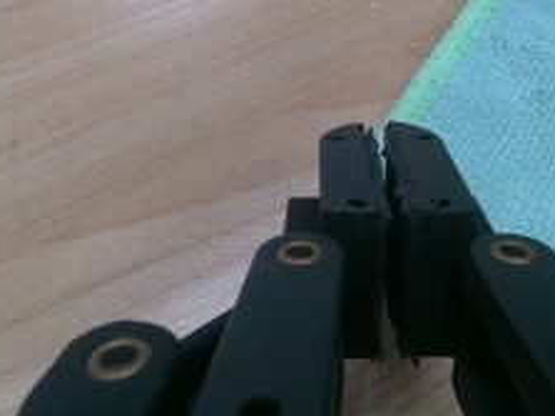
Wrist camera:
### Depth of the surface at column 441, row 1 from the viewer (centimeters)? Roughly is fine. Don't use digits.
Fourteen centimetres.

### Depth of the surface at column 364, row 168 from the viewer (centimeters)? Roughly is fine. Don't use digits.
Nine centimetres.

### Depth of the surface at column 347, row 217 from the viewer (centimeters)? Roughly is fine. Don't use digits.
Eight centimetres.

